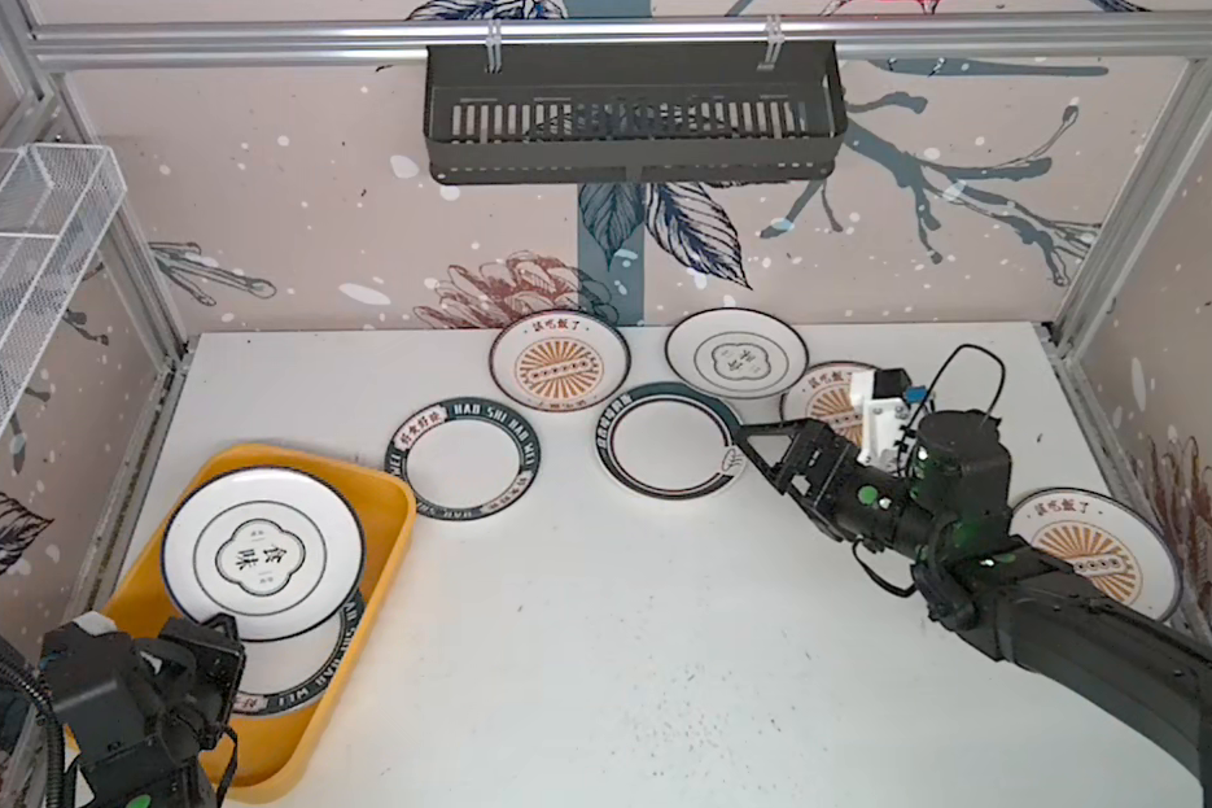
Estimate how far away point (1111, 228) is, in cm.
113.7
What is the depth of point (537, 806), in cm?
86.2
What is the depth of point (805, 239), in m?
1.17
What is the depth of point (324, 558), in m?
0.89
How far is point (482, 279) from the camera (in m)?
1.21
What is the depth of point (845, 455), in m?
0.77
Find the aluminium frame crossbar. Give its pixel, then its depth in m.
(460, 36), 0.942 m
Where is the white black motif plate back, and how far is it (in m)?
(723, 352), 1.199 m
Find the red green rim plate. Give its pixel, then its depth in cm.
(661, 442), 112.0 cm
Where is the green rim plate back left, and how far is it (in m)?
(462, 458), 1.102 m
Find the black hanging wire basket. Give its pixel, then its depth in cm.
(494, 112), 95.2 cm
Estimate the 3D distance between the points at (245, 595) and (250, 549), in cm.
4.5
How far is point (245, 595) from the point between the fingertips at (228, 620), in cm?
2.9
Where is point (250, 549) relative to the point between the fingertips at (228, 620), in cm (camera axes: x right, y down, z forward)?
0.5, -5.7, 4.2
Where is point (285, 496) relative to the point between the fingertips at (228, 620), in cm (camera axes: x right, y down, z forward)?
2.5, -10.3, 8.4
